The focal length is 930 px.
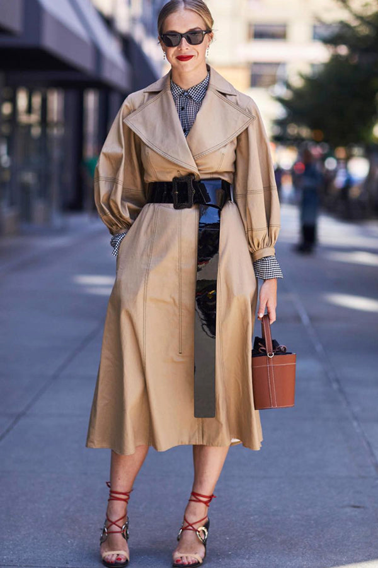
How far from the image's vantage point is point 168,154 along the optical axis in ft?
10.8

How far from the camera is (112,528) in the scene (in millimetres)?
3406

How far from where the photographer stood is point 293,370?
3354mm

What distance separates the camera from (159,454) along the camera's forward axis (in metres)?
4.78

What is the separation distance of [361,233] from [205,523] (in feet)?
64.3

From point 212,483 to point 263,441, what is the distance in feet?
5.21

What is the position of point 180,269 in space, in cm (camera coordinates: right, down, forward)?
(-3, -5, 333)

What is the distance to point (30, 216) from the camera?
21703 millimetres

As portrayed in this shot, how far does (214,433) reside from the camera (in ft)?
11.0

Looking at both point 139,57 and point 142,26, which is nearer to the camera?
point 139,57

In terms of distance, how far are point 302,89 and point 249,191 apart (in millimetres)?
46622

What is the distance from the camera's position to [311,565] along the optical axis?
340cm

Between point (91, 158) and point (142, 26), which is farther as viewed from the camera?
point (142, 26)

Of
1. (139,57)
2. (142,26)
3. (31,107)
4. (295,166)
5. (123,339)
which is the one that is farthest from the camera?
(295,166)

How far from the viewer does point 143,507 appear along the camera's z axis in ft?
13.1

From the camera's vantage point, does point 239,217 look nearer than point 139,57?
Yes

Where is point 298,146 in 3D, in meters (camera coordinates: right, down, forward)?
(6.76, -8.51, 57.62)

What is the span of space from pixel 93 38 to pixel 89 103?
1220 cm

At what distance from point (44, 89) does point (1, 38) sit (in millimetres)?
10286

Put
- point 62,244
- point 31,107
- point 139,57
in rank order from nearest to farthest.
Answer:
point 62,244 → point 31,107 → point 139,57

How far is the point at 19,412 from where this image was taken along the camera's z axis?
5.54 m

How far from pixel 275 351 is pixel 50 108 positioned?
2198 centimetres

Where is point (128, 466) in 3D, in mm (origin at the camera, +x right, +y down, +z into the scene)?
(-222, 664, 3404)
